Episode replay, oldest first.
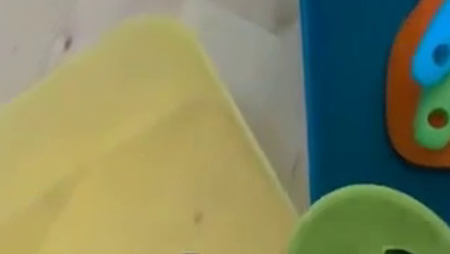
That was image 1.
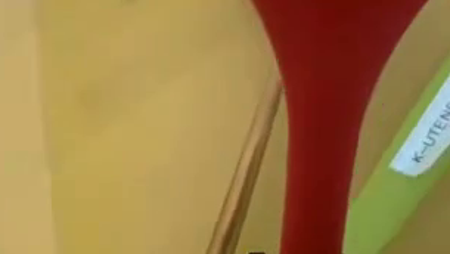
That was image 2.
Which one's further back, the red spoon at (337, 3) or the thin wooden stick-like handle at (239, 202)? the thin wooden stick-like handle
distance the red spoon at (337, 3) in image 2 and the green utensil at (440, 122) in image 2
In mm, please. 74 mm
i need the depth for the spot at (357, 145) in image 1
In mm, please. 184 mm
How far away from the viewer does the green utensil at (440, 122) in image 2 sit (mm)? 129 mm
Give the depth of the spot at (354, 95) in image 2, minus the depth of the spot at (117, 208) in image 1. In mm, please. -131 mm
